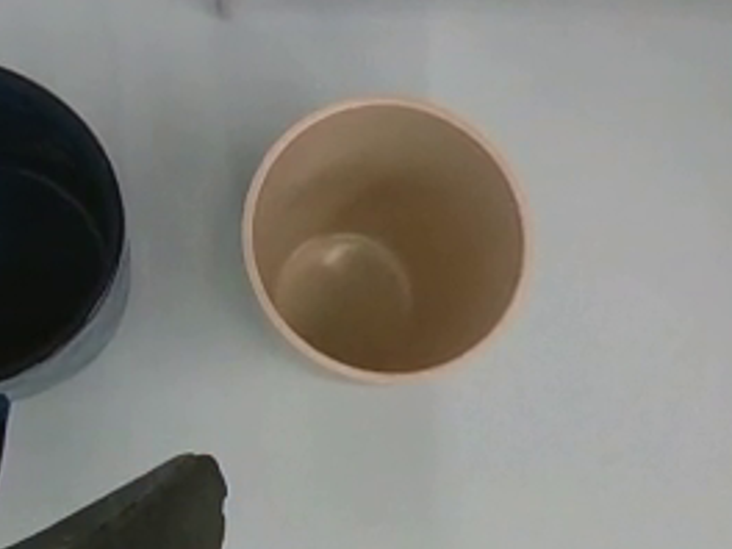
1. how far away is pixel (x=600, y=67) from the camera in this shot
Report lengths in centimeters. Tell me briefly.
The camera is separated from pixel (x=600, y=67) by 42.5 centimeters.
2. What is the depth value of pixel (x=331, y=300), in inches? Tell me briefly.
From where the picture was taken, pixel (x=331, y=300) is about 15.5 inches away.
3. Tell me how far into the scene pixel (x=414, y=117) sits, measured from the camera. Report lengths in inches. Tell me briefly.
The camera sees pixel (x=414, y=117) at a depth of 12.1 inches.
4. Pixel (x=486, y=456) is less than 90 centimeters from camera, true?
yes
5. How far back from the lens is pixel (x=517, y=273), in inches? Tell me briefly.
Looking through the camera, pixel (x=517, y=273) is about 11.7 inches away.
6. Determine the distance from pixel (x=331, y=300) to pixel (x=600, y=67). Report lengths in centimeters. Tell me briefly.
distance from pixel (x=331, y=300) to pixel (x=600, y=67) is roughly 14.2 centimeters
